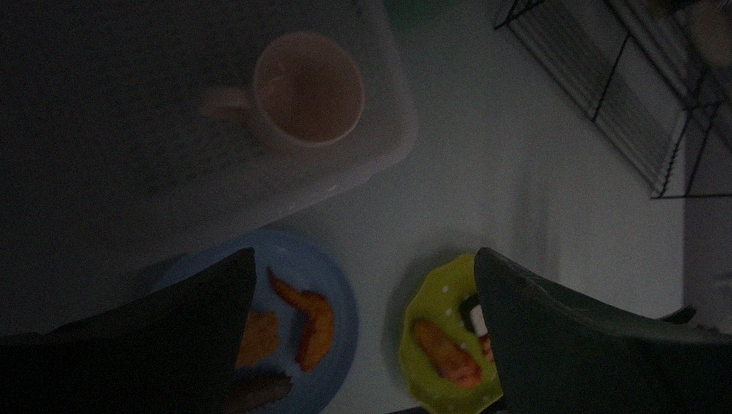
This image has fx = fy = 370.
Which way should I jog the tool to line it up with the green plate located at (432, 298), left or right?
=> Right.
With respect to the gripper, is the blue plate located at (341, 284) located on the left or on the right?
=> Left.
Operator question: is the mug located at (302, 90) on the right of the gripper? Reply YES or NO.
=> NO.
